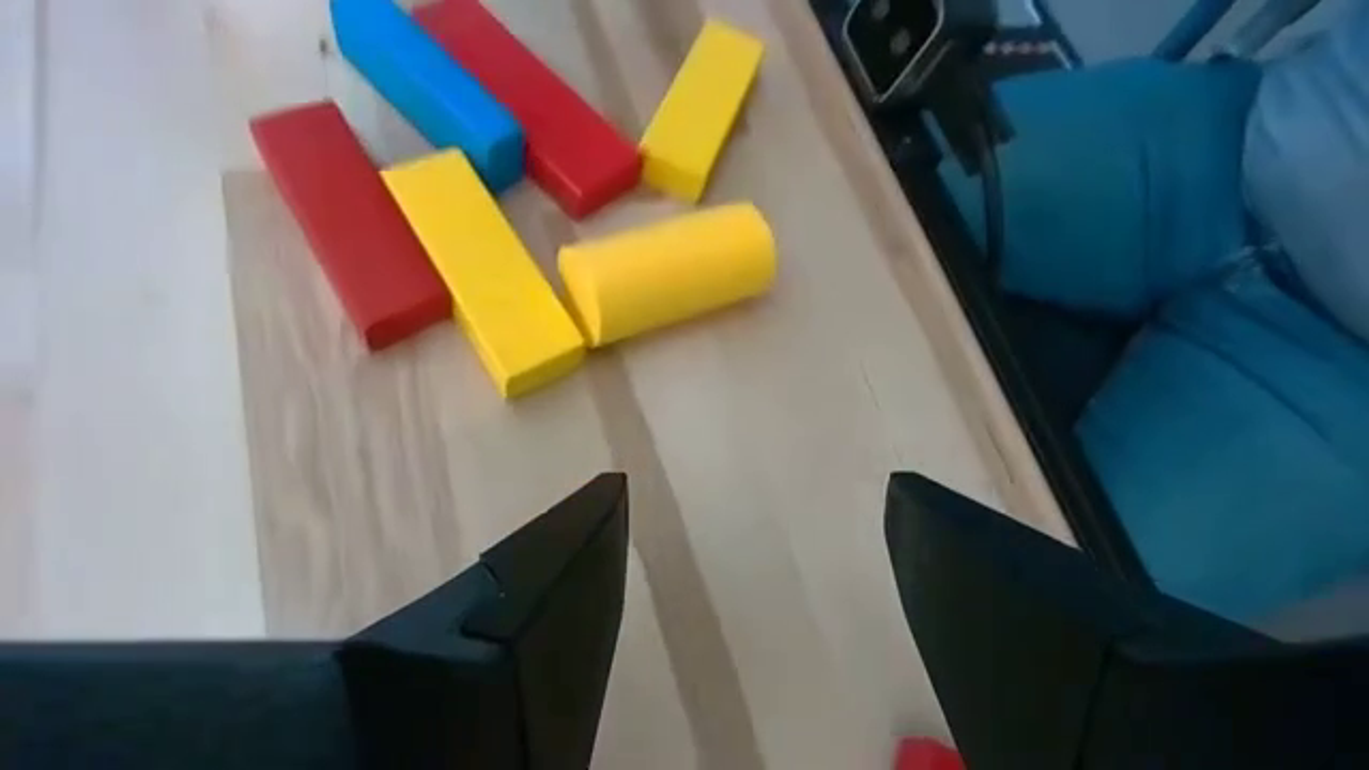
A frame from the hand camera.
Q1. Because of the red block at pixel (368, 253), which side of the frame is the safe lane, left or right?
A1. right

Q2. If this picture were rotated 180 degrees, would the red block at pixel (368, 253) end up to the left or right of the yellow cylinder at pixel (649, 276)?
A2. right

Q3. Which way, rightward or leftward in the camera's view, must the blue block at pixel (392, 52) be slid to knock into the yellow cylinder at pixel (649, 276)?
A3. rightward

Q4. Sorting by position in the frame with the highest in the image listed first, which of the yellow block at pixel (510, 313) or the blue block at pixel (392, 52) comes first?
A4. the blue block

